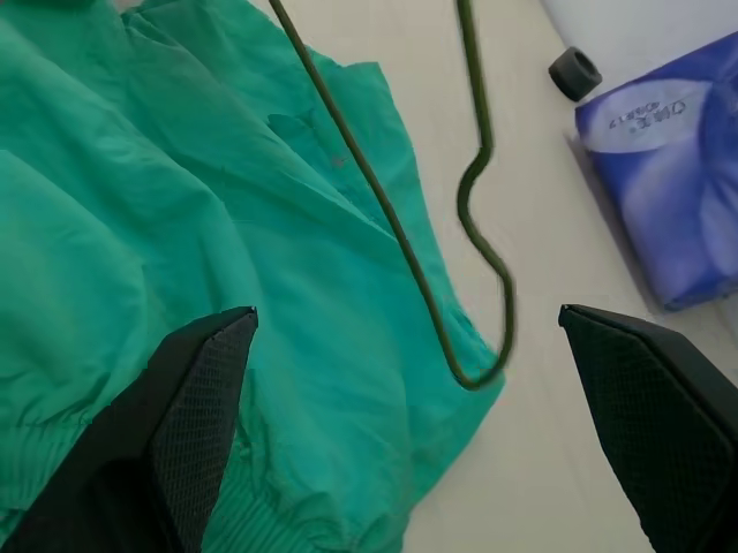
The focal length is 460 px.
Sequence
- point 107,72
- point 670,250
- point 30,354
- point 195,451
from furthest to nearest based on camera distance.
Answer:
point 670,250, point 107,72, point 30,354, point 195,451

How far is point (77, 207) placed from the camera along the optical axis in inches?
6.01

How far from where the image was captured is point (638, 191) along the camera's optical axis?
450mm

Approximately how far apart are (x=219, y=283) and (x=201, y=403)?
0.118 meters

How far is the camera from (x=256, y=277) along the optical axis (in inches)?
7.87

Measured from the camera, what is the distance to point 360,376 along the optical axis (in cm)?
20.5

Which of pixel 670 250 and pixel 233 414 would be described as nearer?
pixel 233 414

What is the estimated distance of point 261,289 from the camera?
20.1 centimetres

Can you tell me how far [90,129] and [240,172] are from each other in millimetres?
64

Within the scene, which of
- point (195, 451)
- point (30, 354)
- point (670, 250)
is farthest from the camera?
point (670, 250)

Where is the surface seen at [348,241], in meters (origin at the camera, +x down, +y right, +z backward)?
(-0.019, -0.009, -0.238)

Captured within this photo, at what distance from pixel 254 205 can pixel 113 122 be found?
0.069 m

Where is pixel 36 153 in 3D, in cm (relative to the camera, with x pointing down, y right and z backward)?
(-4.8, -12.8, -17.5)

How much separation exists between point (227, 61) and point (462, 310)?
0.660 ft

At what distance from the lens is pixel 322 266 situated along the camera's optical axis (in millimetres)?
228

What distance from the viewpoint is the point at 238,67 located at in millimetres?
269

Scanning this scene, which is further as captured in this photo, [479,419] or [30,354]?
[479,419]

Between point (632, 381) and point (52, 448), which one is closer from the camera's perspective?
point (632, 381)

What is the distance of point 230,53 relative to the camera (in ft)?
0.881

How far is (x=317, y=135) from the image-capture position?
0.900 ft

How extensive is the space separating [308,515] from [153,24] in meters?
0.255

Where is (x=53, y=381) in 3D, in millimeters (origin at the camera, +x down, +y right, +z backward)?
(30, -89, -129)
